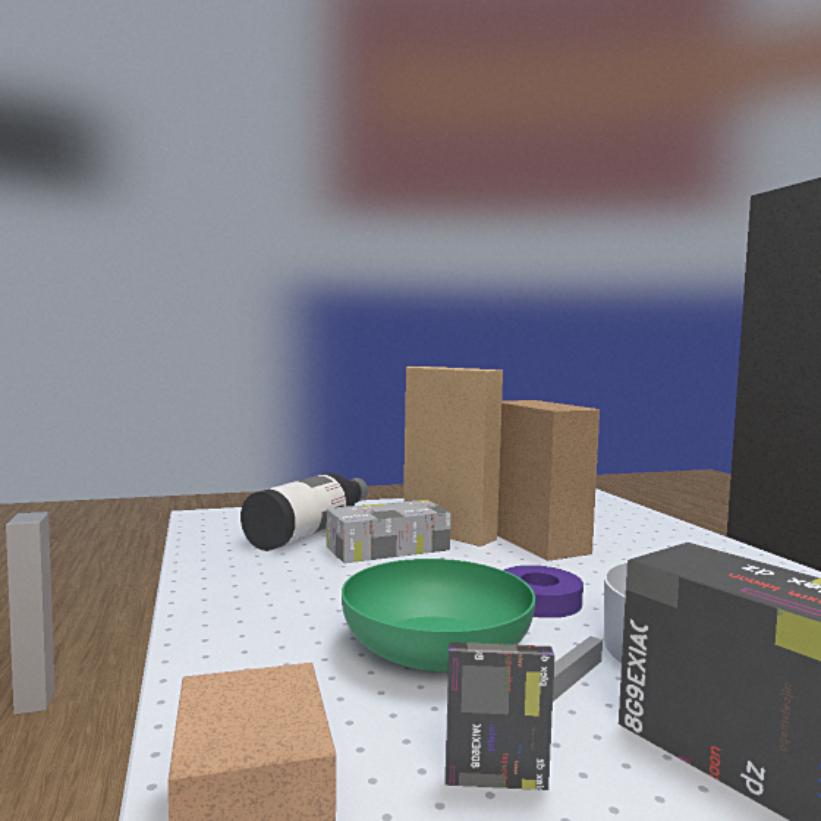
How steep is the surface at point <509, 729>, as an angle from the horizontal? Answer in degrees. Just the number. 90
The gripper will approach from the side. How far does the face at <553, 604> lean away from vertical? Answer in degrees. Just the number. 0
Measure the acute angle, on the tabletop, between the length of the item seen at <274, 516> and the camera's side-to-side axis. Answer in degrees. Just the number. 61
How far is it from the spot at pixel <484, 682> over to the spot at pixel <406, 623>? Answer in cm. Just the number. 19
